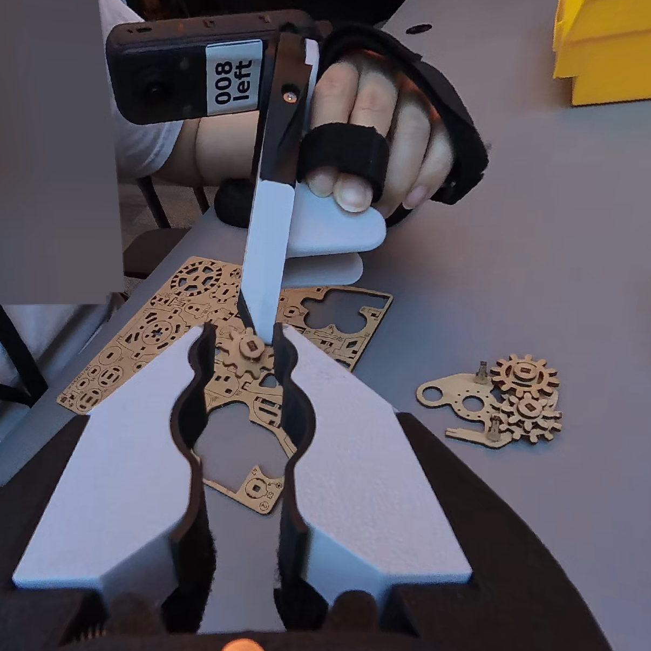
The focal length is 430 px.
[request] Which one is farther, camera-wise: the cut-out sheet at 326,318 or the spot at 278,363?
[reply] cut-out sheet at 326,318
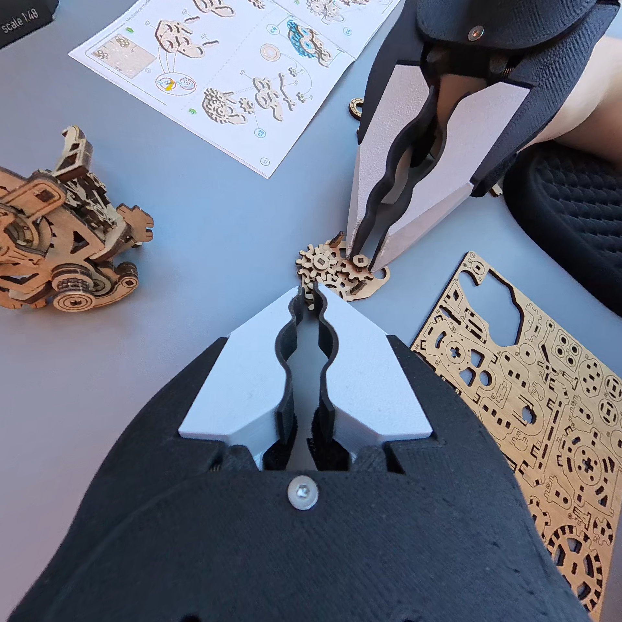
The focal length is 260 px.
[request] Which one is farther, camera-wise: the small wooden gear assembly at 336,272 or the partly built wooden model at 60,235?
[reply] small wooden gear assembly
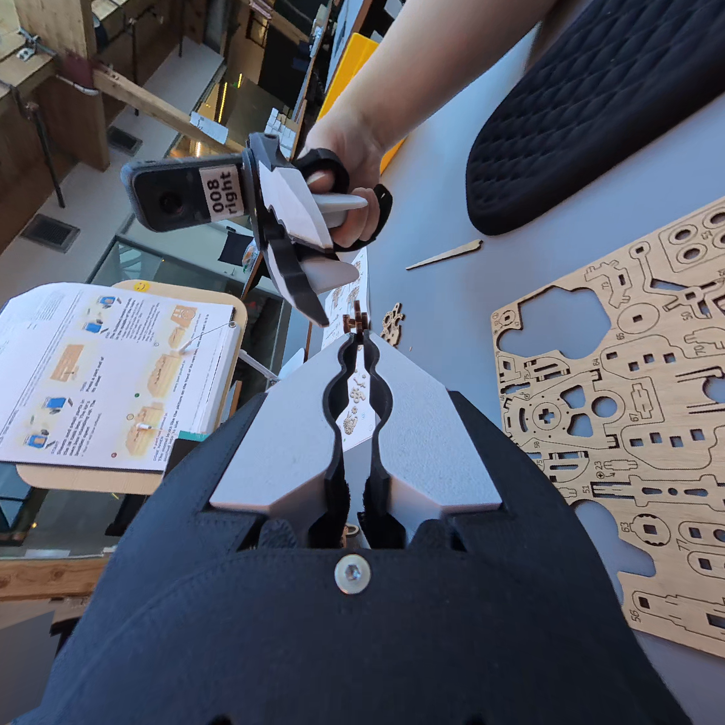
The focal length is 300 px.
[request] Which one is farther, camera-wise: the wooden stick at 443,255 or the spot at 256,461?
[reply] wooden stick at 443,255
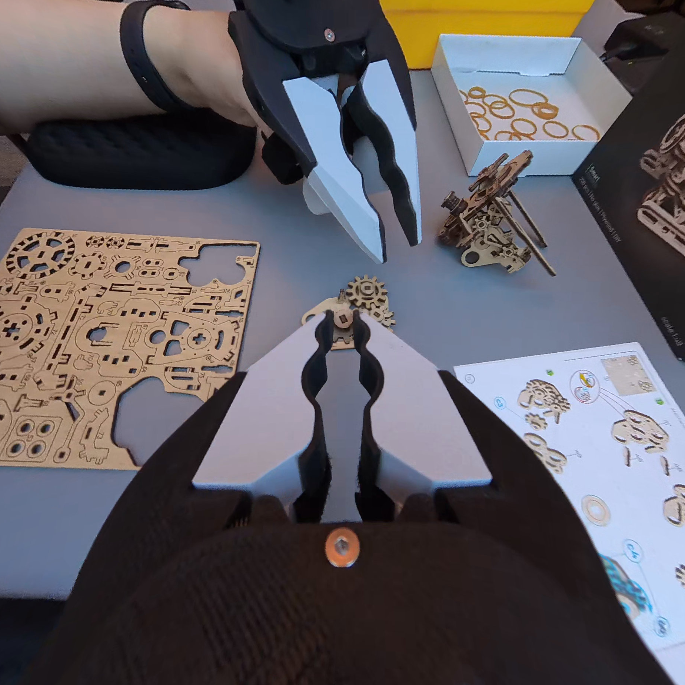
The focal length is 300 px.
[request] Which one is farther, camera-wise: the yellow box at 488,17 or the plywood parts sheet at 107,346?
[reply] yellow box
